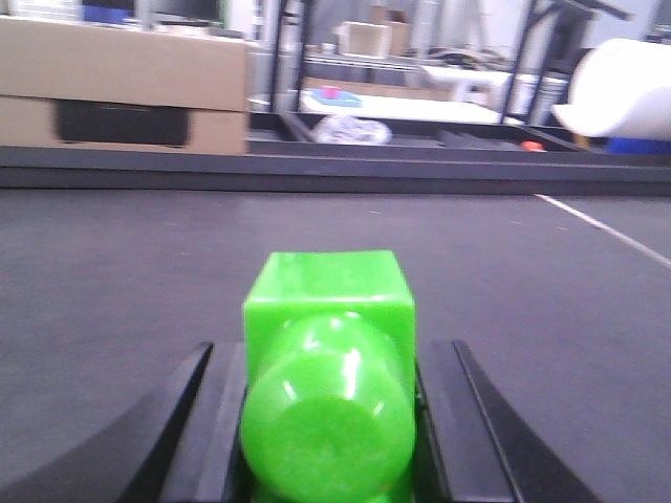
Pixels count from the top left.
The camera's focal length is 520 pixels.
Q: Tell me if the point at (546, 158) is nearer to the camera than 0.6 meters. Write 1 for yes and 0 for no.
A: 0
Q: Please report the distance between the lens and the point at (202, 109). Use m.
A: 0.967 meters
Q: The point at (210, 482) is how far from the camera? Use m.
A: 0.080 meters
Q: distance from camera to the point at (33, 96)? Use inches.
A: 34.6 inches
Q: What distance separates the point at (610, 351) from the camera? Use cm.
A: 67.9 centimeters
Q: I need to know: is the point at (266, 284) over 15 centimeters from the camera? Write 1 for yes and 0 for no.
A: 0
